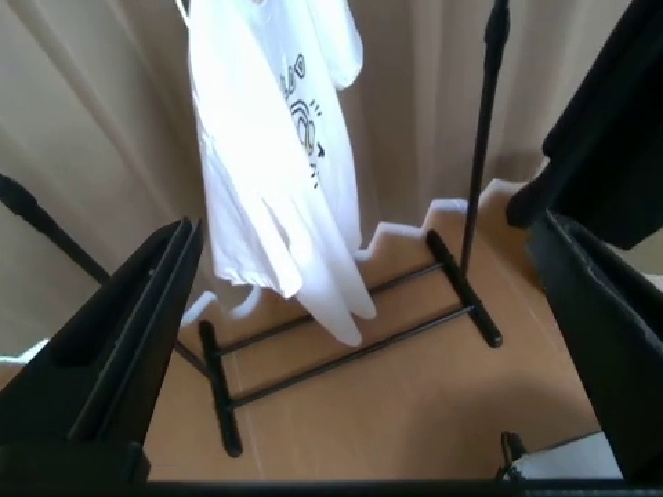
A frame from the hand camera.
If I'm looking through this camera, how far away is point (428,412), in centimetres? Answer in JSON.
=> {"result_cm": 112.5}
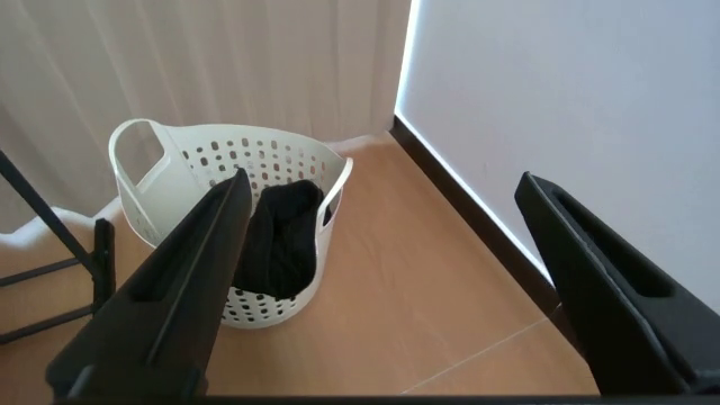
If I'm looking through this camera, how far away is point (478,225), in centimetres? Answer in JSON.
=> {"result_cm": 104.3}
